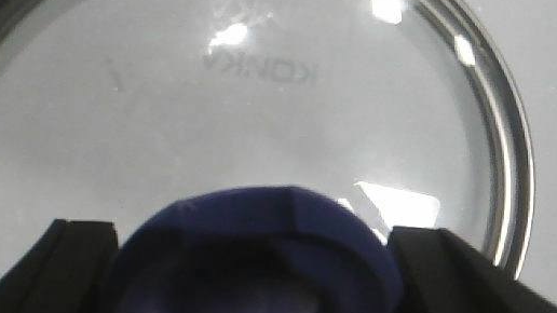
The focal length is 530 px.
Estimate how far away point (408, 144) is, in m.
0.163
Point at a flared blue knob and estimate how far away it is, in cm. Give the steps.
Pixel: (247, 307)
Endpoints: (103, 304), (397, 304)
Size in the image = 397 - 103 = 294 px
Real size ~ 5.2 cm
Distance from the camera = focal length * real size / size in the image = 530 * 5.2 / 294 = 9.4 cm
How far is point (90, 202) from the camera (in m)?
0.158
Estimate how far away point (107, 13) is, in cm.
14.5
